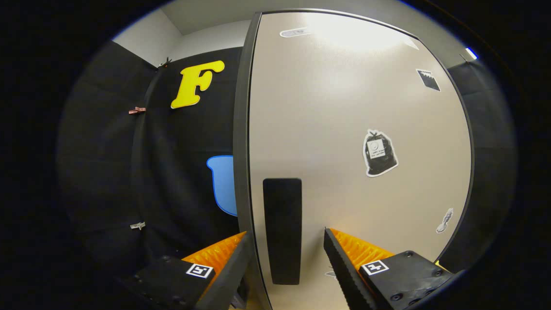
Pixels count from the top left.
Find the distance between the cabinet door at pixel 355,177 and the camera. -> Approximately 15.2 centimetres
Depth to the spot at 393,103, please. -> Approximately 15.2 centimetres
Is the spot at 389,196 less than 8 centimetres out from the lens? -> No
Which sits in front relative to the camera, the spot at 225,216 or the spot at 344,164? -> The spot at 344,164
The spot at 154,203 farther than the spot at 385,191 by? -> Approximately 42.2 centimetres
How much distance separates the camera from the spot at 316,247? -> Approximately 15.0 centimetres
